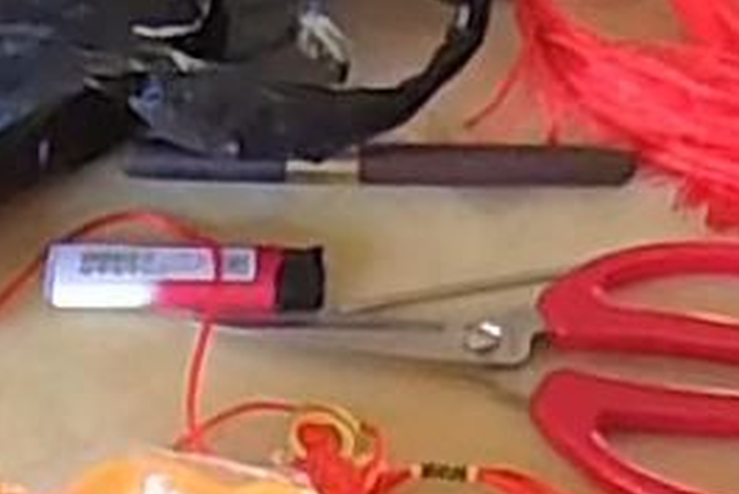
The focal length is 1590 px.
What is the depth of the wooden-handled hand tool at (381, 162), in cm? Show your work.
Edges: (124, 165), (639, 165)
Physical size across the view ≈ 15.8 cm
Apparent size = 639 − 124 = 515 px
Distance from the camera = focal length × physical size / apparent size = 1590 × 15.8 / 515 = 48.8 cm
